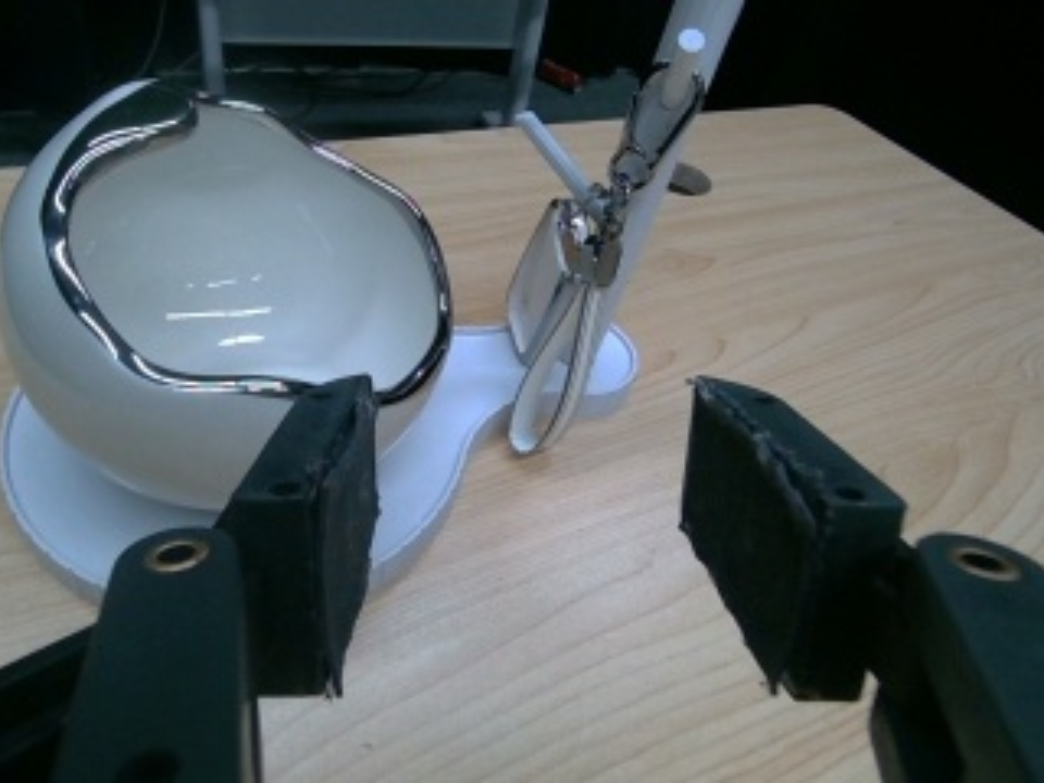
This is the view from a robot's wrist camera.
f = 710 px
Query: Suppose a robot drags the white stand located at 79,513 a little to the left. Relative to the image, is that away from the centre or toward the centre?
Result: Away from the centre
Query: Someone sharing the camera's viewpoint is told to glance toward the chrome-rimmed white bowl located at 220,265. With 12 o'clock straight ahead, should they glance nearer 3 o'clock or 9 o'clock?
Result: 9 o'clock
